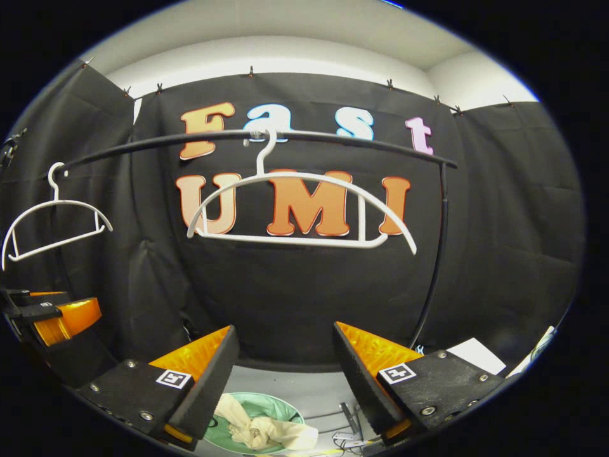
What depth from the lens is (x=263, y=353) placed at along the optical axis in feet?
3.303

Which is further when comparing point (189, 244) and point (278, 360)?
point (278, 360)

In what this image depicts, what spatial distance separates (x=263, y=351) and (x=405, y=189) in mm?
1316

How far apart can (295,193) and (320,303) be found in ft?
2.030

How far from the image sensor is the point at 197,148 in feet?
2.580

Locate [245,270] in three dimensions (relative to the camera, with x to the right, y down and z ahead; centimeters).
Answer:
(-27.5, 22.5, 90.7)

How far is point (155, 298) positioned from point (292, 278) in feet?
2.466

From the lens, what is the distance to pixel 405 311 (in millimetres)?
1022

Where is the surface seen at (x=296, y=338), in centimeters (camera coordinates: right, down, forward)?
(-2.4, 70.8, 98.8)

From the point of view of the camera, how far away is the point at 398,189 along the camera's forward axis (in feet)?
3.001

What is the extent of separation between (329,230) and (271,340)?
783 millimetres

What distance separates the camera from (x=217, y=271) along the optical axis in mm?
904

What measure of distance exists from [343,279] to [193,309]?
2.976 feet

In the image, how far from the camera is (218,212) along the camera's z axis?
0.853 meters

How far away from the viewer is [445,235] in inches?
15.60

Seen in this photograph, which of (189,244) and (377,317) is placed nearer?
(189,244)

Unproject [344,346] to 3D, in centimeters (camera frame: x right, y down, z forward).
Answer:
(3.0, 8.8, 11.1)

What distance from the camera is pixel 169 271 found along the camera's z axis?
2.980 feet

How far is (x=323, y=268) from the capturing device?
0.927 m

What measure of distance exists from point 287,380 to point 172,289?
3.278ft

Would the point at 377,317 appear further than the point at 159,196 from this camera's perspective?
Yes
